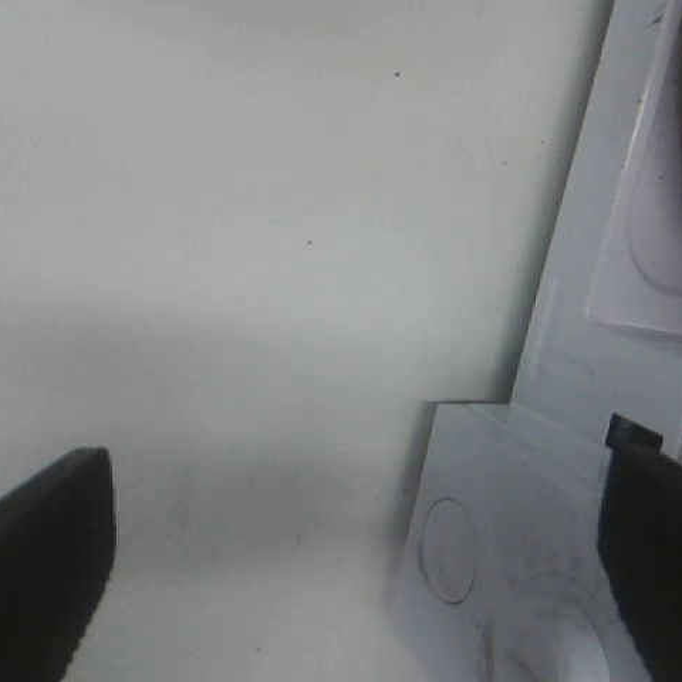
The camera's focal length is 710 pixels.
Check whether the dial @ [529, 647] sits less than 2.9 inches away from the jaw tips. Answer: No.
